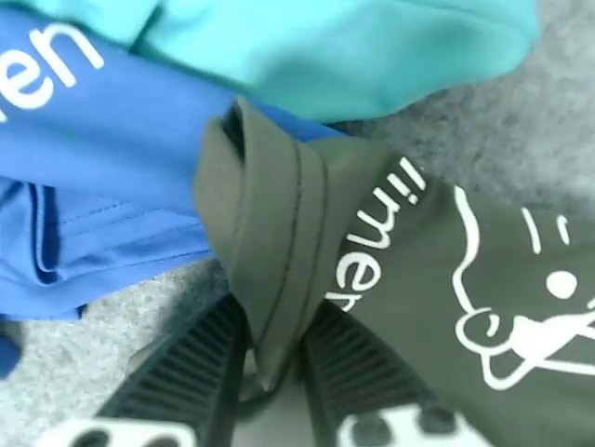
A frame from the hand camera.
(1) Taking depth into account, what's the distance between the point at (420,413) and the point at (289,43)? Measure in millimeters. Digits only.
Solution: 98
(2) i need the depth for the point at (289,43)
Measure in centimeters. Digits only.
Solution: 11.9
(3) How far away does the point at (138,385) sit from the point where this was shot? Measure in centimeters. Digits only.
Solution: 8.6
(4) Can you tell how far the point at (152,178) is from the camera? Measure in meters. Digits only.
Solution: 0.117
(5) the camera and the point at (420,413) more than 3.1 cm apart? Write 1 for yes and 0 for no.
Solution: 1
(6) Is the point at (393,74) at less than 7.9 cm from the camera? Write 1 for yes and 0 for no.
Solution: 0
